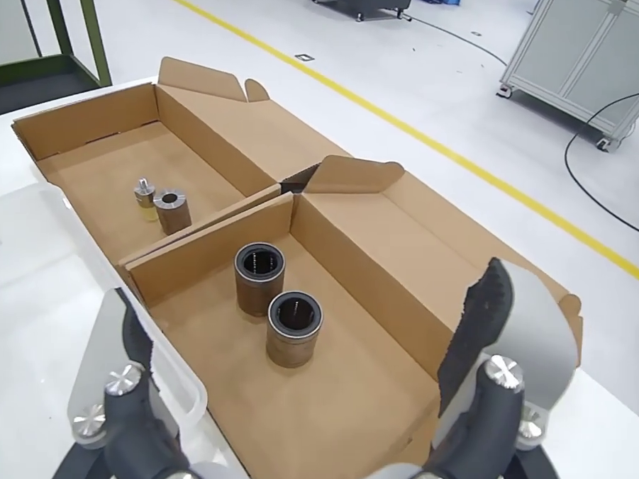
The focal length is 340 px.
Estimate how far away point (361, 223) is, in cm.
44.2
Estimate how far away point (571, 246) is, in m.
1.588
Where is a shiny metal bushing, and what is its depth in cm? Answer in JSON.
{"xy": [295, 315], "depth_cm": 34.9}
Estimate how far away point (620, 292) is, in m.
1.451
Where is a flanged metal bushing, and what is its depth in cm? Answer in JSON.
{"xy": [257, 263], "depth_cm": 36.9}
